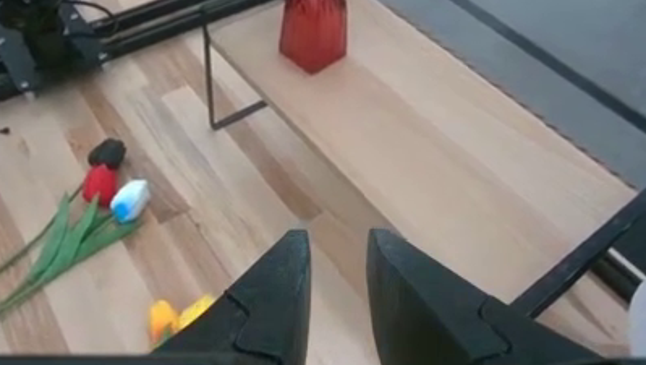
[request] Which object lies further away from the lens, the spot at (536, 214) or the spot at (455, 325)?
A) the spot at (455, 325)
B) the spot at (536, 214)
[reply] B) the spot at (536, 214)
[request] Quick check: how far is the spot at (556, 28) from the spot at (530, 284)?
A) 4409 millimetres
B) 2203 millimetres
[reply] B) 2203 millimetres
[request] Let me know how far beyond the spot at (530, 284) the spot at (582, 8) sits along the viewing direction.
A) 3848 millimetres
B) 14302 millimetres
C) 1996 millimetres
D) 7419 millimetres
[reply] C) 1996 millimetres
